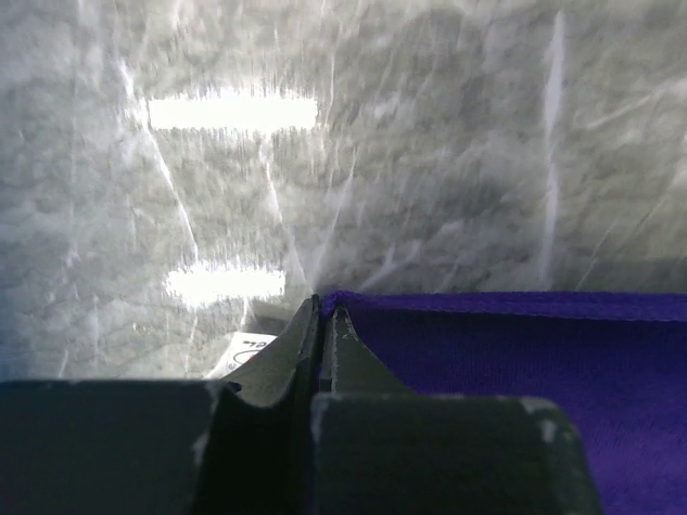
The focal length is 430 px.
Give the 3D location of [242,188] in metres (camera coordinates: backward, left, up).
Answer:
(-0.141, 0.034, 0.023)

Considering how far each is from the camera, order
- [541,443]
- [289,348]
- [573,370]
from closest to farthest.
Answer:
[541,443] → [289,348] → [573,370]

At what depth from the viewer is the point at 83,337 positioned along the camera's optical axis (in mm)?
162

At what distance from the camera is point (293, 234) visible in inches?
5.74

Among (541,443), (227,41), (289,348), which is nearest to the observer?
(541,443)

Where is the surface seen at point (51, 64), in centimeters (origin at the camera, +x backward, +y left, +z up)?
(-13.0, 9.0, 6.0)

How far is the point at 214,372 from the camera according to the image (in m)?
0.165

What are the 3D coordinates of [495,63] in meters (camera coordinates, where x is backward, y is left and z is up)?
(-0.126, -0.045, 0.058)

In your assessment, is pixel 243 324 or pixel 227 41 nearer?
pixel 227 41

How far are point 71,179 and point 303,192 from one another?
0.079 m

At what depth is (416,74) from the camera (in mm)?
128

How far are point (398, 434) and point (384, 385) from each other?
48 millimetres

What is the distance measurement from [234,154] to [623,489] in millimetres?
196

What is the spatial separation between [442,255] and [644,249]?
69mm

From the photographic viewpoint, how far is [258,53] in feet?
0.419

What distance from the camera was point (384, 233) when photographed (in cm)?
14.5

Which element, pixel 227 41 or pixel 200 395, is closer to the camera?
pixel 200 395

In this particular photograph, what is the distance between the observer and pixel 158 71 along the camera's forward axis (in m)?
0.130

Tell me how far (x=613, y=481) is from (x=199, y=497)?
0.192m

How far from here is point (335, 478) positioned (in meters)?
0.030

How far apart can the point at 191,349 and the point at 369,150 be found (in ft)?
0.328

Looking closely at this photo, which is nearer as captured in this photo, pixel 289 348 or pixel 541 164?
pixel 289 348

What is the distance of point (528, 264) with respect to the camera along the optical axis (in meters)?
0.146
